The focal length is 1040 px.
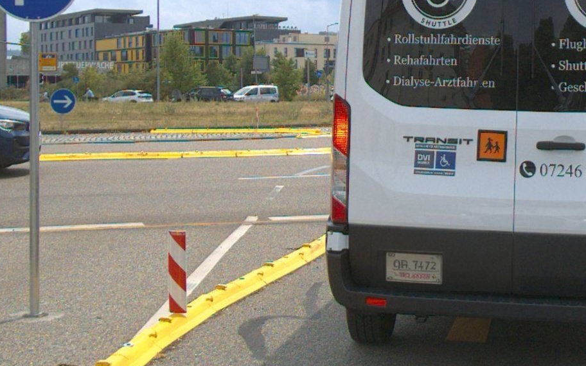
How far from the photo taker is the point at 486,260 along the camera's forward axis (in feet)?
16.6

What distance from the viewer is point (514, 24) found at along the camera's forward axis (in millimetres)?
5019

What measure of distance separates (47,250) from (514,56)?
6.03 metres

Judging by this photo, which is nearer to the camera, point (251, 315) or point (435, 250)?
point (435, 250)

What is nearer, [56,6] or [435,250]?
[435,250]

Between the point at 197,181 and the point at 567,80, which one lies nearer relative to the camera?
the point at 567,80

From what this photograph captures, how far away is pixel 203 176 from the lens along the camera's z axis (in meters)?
16.2

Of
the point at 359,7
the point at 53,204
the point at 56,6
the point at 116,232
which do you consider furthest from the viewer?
the point at 53,204

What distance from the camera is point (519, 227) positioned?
16.4ft

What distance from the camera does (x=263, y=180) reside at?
1588 centimetres

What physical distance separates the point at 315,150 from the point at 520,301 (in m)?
15.5

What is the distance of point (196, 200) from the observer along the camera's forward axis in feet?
44.6

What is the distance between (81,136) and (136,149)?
3.74 metres

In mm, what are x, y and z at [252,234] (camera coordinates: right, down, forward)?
(-396, 490, 10664)

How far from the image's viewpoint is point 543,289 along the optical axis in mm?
4946

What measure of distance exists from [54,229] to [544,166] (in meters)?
7.30

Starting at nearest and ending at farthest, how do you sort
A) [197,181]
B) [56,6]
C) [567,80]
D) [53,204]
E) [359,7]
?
[567,80]
[359,7]
[56,6]
[53,204]
[197,181]

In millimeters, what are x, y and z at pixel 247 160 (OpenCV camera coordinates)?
(-819, -395, 19001)

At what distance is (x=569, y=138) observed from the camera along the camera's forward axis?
16.1ft

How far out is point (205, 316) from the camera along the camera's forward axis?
687 cm

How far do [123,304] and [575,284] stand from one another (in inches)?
135

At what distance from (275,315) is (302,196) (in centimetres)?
672

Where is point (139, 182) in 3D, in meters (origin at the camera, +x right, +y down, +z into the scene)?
(-2.24, -0.02, 15.69)
